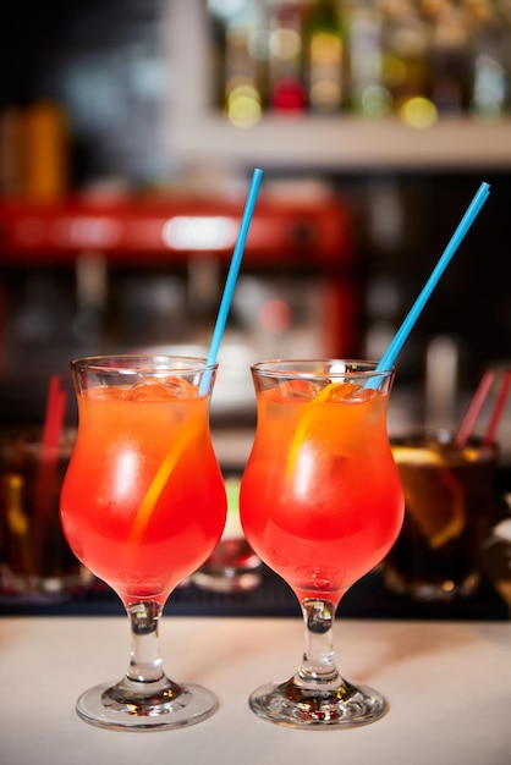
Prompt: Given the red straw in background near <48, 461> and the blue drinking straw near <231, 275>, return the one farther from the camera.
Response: The red straw in background.

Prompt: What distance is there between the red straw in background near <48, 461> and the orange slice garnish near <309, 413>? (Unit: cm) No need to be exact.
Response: 21 centimeters.

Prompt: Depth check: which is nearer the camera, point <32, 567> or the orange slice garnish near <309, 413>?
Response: The orange slice garnish near <309, 413>.

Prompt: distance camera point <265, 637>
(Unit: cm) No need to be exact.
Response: 87 centimeters.

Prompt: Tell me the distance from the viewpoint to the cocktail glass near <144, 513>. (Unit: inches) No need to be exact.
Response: 30 inches.

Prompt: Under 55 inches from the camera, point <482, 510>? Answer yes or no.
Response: Yes.

